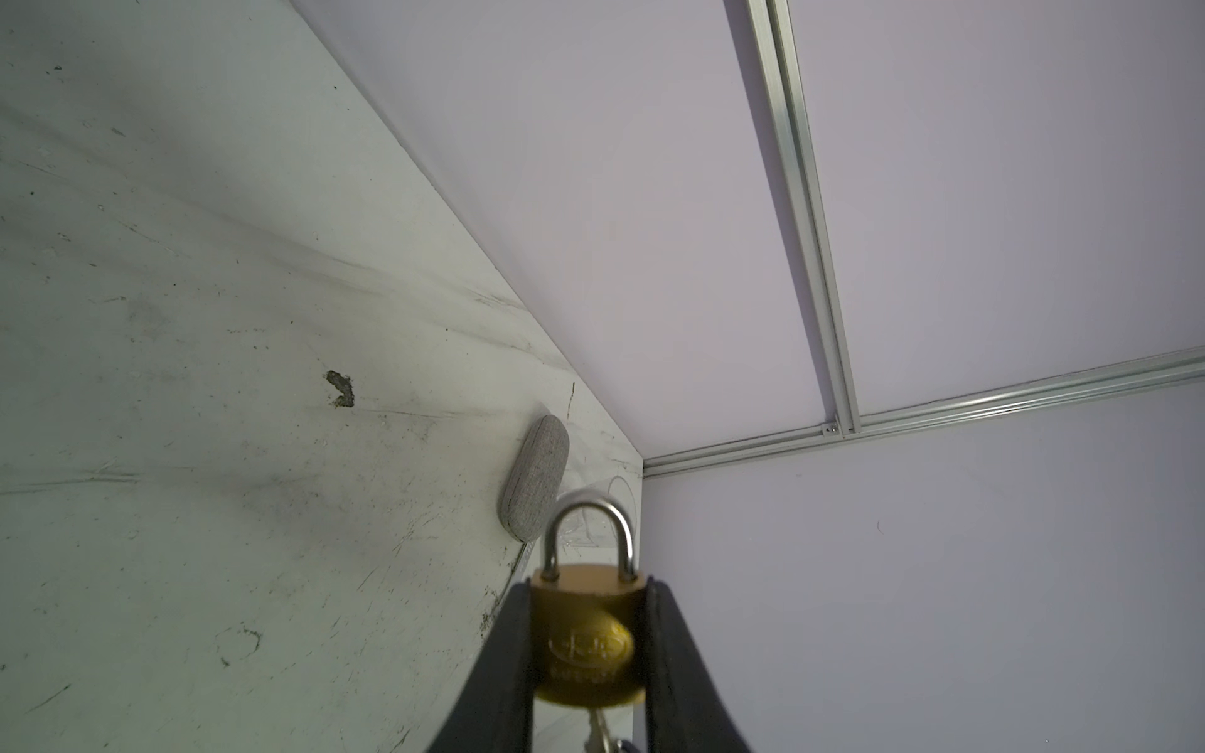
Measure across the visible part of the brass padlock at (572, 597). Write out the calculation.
Physical size ≈ 2.2 cm
Opposite edges: (531, 597), (643, 599)
Apparent size = √((643 − 531)² + (599 − 597)²) = 112 px
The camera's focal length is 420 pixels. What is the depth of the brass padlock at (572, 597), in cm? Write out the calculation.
Distance from the camera = focal length × physical size / apparent size = 420 × 2.2 / 112 = 8.3 cm
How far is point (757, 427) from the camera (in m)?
0.807
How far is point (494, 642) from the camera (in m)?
0.072
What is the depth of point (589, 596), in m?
0.083
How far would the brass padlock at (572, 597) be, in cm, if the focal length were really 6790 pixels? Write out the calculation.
Distance from the camera = focal length × physical size / apparent size = 6790 × 2.2 / 112 = 133.4 cm
